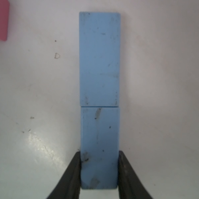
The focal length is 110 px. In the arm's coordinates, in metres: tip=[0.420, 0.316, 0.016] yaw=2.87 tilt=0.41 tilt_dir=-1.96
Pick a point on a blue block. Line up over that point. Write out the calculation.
Blue block: at (100, 147)
Where the gripper would land: (99, 159)
Gap right in the image ≈ 0.000 m
Gap up in the image ≈ 0.015 m
Image right, in the arm's axes = (cos(yaw), sin(yaw)) = (cos(2.87), sin(2.87)) = (-0.963, 0.268)
Image up, in the arm's axes = (-sin(yaw), cos(yaw)) = (-0.268, -0.963)
Move = gap right · image right + gap up · image up = 0.000 · (-0.963, 0.268) + 0.015 · (-0.268, -0.963) = (-0.004, -0.014) m
Target = tip + move = (0.420, 0.316) + (-0.004, -0.014) = (0.416, 0.302) m
Length of the move = √((-0.004)² + (-0.014)²) = 0.015 m
Lined up before the move (within 0.02 m)? 0.015 < 0.02, so yes
